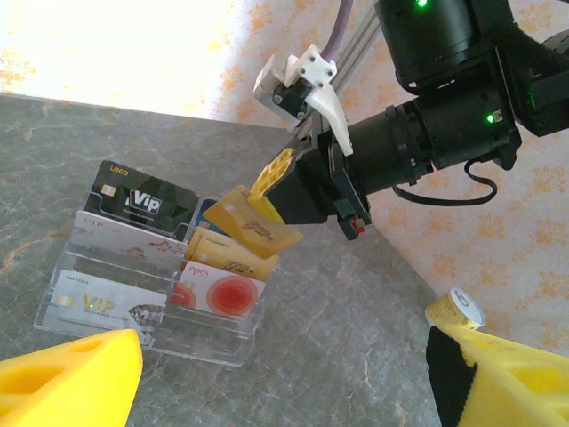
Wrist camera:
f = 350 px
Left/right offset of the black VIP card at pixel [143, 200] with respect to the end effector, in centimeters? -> 13.5 cm to the left
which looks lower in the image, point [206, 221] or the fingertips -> The fingertips
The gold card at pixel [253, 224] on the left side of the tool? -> Yes
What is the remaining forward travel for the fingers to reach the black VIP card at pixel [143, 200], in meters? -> 0.234 m
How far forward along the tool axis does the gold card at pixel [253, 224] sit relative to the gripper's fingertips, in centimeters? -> 21.8 cm
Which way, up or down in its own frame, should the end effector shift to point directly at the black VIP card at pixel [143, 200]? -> Down
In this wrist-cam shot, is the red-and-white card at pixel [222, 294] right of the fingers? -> No
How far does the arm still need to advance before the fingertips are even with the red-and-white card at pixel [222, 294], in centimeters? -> 22.1 cm
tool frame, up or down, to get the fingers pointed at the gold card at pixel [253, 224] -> Down
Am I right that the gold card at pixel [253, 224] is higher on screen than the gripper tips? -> Yes
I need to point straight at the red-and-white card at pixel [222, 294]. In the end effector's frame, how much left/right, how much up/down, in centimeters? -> 6.4 cm to the left, then 16.2 cm down
